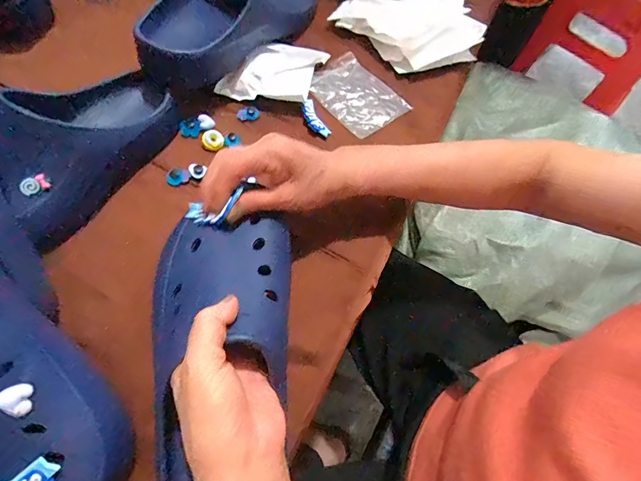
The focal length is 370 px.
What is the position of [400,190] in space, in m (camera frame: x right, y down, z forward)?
(0.079, -0.049, 0.366)

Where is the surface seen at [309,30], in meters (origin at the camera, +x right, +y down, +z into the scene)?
(-0.015, -0.281, 0.498)

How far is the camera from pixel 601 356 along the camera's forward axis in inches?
9.57

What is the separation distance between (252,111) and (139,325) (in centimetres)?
27.1

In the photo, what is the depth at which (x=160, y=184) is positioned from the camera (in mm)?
410

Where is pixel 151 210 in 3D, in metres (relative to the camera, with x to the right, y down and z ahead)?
(-0.182, -0.032, 0.400)

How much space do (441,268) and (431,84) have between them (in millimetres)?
368

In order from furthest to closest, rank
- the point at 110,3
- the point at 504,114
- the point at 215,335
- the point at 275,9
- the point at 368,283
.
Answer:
the point at 504,114
the point at 110,3
the point at 275,9
the point at 368,283
the point at 215,335

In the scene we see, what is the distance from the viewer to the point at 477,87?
0.94 m

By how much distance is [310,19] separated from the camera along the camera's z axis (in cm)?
50.3

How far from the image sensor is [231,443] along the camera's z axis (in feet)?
0.66

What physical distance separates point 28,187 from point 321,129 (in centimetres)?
30.1

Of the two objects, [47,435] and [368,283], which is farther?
[368,283]

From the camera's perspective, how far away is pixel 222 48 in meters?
0.44

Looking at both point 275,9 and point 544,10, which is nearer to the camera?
point 275,9

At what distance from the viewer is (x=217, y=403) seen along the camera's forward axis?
20.7 cm

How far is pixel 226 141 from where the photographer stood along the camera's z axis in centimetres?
43.0

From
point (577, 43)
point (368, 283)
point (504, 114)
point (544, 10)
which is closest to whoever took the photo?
point (368, 283)

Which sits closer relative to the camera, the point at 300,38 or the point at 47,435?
the point at 47,435

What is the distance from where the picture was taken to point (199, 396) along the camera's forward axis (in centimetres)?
20.6

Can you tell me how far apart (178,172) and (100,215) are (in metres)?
0.09

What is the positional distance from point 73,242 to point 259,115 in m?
0.24

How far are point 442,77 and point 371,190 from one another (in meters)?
0.24
